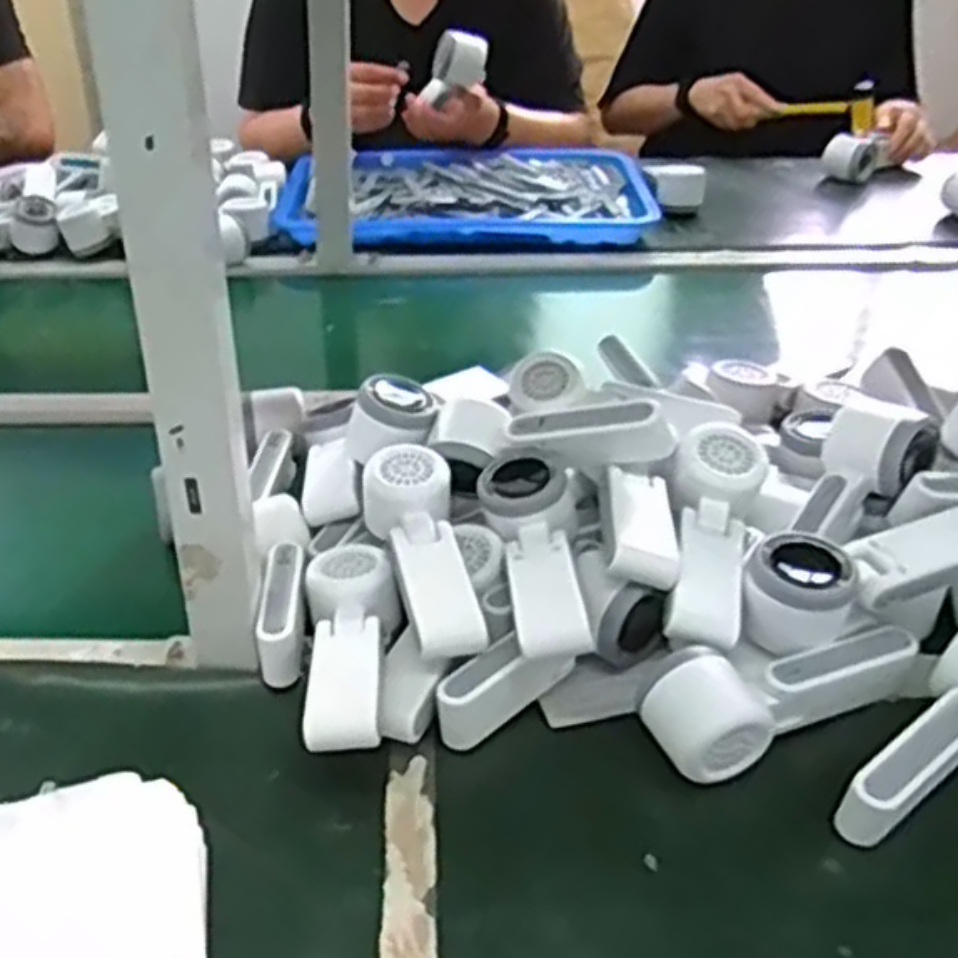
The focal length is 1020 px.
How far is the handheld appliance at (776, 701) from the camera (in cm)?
58.2
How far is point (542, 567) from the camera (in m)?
0.604
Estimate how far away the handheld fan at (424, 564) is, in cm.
63.3
